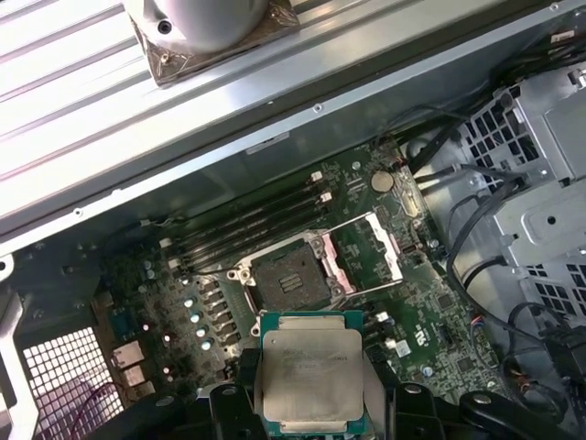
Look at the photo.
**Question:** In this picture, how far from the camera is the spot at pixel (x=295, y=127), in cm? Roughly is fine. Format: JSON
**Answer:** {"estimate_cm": 19}

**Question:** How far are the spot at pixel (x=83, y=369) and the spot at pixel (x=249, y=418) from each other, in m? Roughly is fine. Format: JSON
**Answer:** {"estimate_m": 0.23}

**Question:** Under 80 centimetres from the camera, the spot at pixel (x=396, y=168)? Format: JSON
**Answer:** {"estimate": true}

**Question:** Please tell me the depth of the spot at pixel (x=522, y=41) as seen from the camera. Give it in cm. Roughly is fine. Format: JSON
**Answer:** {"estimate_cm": 25}

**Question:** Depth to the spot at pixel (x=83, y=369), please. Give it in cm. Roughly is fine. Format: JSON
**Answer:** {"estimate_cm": 27}

